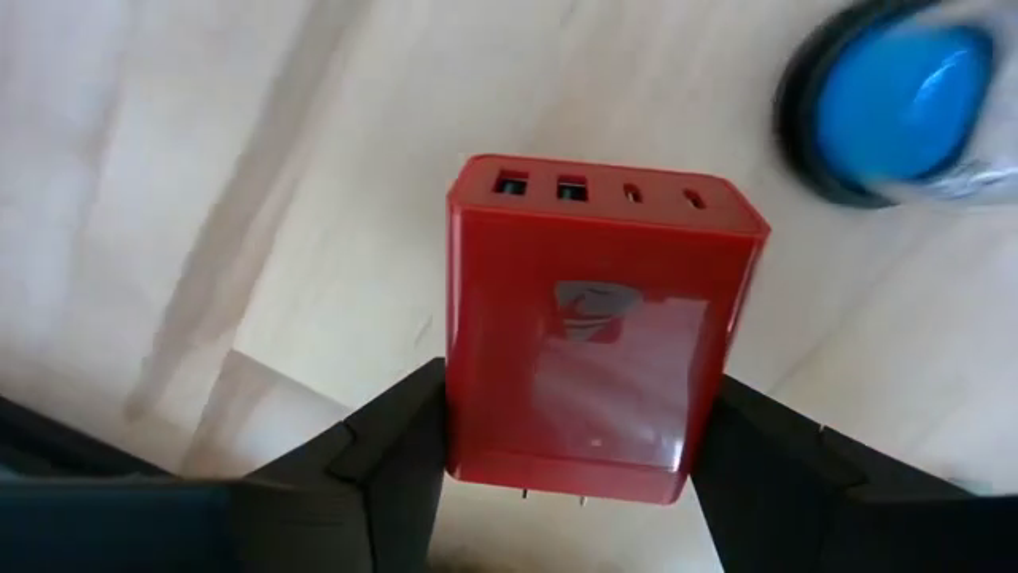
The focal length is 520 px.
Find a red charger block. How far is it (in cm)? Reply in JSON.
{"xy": [592, 349], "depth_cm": 7.9}
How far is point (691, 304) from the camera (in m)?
0.074
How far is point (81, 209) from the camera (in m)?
0.140
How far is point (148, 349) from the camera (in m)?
0.156
